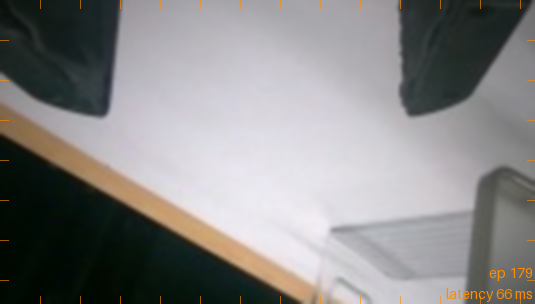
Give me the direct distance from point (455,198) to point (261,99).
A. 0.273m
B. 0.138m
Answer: B
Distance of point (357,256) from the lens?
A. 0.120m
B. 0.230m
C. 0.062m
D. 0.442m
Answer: D
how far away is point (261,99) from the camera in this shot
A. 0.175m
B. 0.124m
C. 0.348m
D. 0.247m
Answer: C
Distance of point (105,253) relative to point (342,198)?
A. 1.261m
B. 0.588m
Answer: A
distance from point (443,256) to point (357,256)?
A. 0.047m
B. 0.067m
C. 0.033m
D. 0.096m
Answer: B
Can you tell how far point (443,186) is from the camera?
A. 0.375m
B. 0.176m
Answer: A
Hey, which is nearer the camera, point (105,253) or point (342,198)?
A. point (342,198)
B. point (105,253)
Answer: A
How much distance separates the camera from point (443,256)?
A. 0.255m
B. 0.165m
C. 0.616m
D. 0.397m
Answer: D
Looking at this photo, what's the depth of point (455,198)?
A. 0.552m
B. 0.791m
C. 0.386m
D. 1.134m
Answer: C
